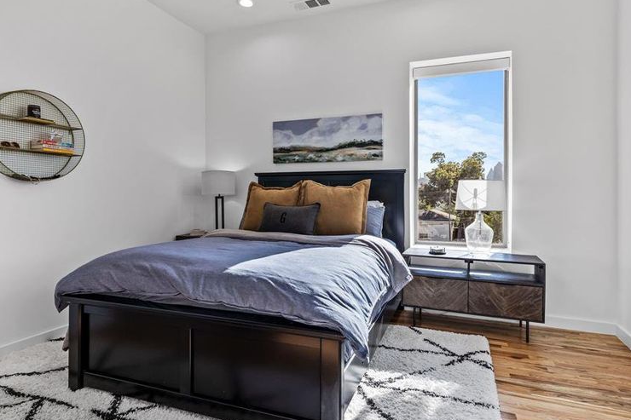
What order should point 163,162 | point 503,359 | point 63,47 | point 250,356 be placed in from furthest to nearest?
point 163,162 → point 63,47 → point 503,359 → point 250,356

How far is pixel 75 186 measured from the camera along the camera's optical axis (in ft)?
9.95

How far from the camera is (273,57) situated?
13.2ft

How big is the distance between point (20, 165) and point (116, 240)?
993 mm

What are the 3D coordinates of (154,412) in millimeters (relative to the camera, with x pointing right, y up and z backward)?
(-768, -971, -1871)

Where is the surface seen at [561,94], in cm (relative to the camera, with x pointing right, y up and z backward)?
(201, 95, -297)

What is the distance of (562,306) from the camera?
3.02 meters

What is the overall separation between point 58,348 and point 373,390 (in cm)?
220

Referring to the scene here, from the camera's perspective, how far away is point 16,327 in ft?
8.90

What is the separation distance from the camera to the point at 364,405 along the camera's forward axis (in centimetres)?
191

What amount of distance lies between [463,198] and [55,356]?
122 inches

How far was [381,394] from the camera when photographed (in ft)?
6.57

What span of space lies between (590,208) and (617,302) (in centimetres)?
74

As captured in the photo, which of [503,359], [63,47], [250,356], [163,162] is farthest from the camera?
[163,162]

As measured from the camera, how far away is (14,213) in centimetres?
265

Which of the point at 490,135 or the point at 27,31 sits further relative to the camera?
the point at 490,135

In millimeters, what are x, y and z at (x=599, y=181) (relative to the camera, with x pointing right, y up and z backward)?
(2252, 232, -2890)

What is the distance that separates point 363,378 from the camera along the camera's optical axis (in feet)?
7.12

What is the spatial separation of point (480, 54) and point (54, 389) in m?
3.87

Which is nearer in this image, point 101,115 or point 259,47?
point 101,115

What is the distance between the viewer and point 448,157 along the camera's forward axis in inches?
137

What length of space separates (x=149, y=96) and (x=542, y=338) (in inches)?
158

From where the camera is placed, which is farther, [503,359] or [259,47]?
[259,47]
